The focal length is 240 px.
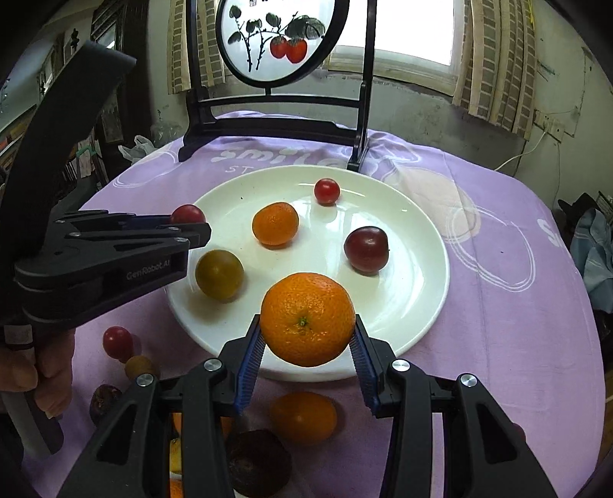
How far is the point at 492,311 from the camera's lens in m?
0.176

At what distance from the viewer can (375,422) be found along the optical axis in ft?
0.417

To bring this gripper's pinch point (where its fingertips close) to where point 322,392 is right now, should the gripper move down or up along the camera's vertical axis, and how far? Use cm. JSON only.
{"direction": "down", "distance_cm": 5.2}

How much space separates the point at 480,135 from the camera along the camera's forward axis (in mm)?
671

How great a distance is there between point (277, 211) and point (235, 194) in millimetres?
92

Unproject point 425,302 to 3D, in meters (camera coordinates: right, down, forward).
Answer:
(0.090, 0.032, 0.163)

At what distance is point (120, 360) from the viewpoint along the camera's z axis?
140 millimetres

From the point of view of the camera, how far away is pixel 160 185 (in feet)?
1.046

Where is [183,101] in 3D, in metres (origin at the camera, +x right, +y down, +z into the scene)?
(-0.713, -0.913, 0.983)

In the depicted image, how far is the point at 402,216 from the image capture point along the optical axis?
0.789 ft

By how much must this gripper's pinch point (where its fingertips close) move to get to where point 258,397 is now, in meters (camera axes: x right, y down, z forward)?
(-0.035, 0.056, 0.009)

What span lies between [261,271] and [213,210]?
101 millimetres

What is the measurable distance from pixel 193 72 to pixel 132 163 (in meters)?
0.861

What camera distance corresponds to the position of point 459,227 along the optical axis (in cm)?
25.1

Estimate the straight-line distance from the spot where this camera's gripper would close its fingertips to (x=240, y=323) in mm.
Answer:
66

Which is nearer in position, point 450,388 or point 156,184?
point 450,388

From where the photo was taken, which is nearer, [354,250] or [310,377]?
[310,377]

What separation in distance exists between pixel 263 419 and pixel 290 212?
0.168 meters

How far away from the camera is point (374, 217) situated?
0.255 metres

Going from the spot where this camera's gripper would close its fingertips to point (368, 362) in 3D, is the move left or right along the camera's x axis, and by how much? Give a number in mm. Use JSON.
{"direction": "right", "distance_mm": 21}

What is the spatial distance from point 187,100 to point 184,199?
0.256 metres

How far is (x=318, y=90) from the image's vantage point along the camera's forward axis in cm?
81.2

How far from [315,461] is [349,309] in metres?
0.105

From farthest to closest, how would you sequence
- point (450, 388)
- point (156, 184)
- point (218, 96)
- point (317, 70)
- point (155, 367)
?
point (218, 96)
point (317, 70)
point (156, 184)
point (155, 367)
point (450, 388)

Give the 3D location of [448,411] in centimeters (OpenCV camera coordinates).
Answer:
(5.0, 5.3, 6.0)

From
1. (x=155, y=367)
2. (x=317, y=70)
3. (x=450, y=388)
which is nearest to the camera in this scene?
(x=450, y=388)

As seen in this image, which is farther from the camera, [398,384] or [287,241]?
[287,241]
